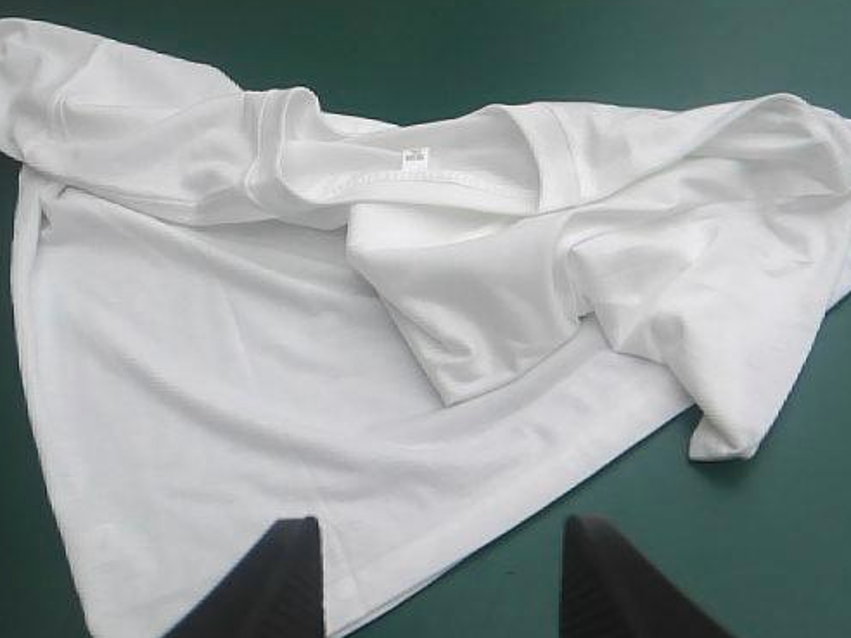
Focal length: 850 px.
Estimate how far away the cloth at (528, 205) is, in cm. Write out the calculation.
Physical size ~ 45.6 cm
Endpoints: (23, 378), (817, 107)
Size in the image = sqrt((817 - 23)**2 + (378 - 107)**2) = 839 px
Depth = focal length * physical size / size in the image = 850 * 45.6 / 839 = 46.2 cm
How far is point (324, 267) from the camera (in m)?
0.498
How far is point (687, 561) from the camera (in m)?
0.382
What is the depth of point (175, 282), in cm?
50.9
